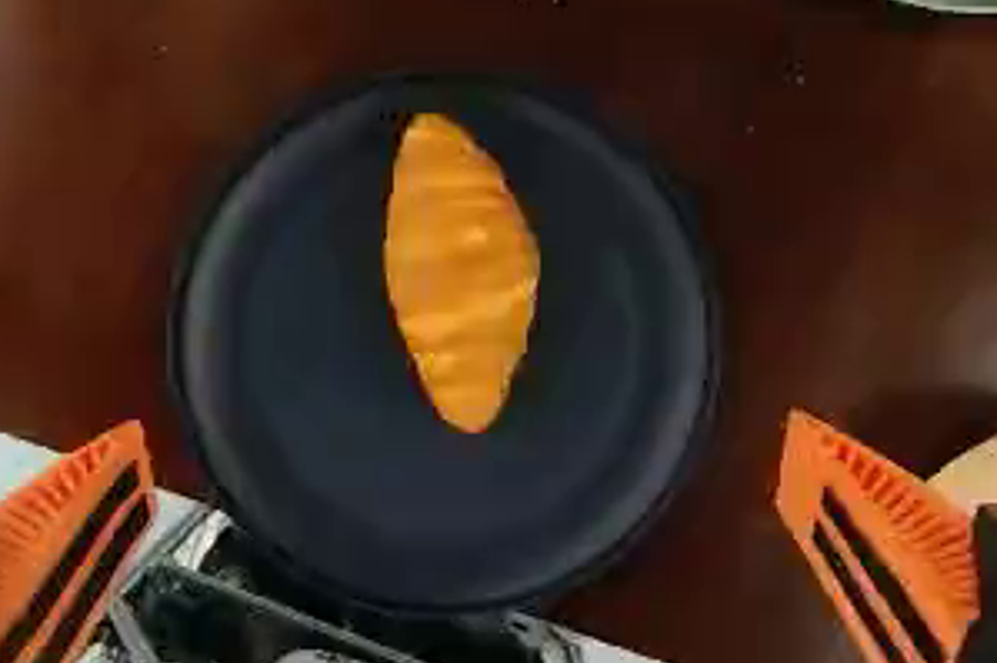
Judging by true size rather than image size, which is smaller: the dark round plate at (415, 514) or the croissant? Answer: The croissant.
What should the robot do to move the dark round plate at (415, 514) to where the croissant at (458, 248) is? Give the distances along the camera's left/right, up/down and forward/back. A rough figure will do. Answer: Right 2 cm, up 13 cm and back 5 cm.
